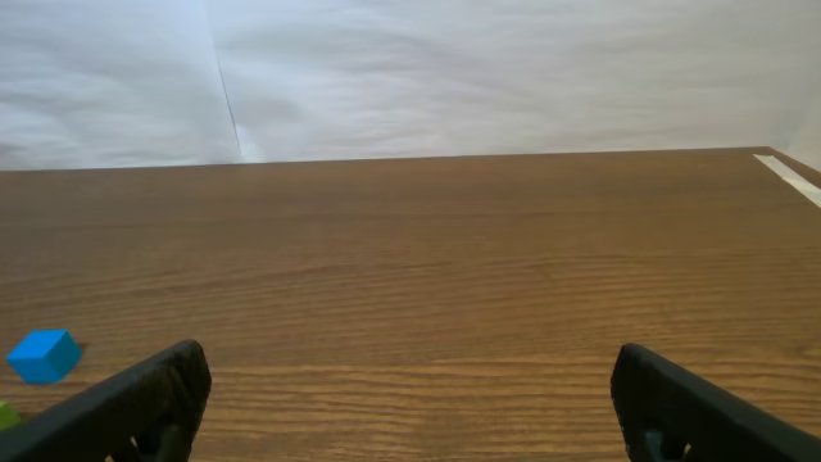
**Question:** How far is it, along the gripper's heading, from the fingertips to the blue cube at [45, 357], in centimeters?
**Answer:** 14.3 centimeters.

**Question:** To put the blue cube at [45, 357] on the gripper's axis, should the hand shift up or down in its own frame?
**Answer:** Down.

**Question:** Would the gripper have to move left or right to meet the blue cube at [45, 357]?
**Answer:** Left.

